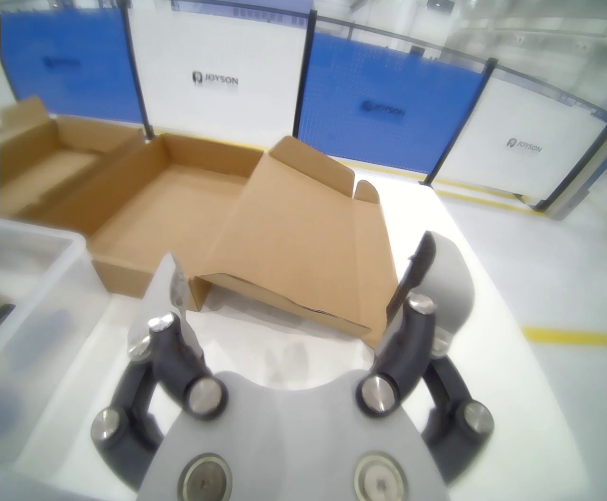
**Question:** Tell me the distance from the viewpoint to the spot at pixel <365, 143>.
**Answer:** Approx. 229.7cm.

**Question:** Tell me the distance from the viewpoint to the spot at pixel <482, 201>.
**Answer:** Approx. 256.2cm.

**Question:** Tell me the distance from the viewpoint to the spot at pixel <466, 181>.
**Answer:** Approx. 259.3cm.

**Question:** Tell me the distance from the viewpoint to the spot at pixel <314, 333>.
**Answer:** Approx. 27.9cm.

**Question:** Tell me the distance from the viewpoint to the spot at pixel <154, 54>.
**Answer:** Approx. 187.0cm.

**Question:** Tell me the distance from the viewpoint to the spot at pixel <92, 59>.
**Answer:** Approx. 189.0cm.

